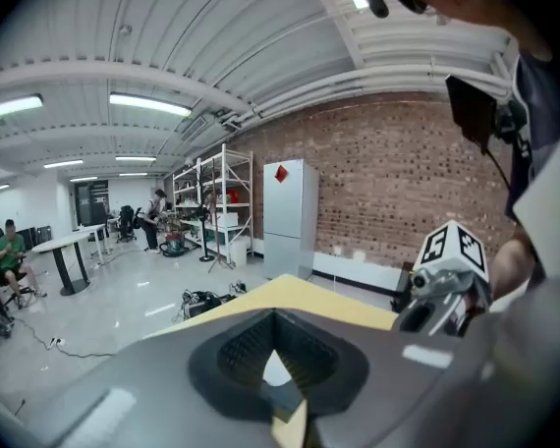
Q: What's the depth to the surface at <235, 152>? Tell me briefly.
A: Close to 7.5 ft.
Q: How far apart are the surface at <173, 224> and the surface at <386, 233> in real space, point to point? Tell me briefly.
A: Close to 17.1 ft.
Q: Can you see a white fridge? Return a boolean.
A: true
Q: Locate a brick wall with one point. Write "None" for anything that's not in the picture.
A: <395, 185>
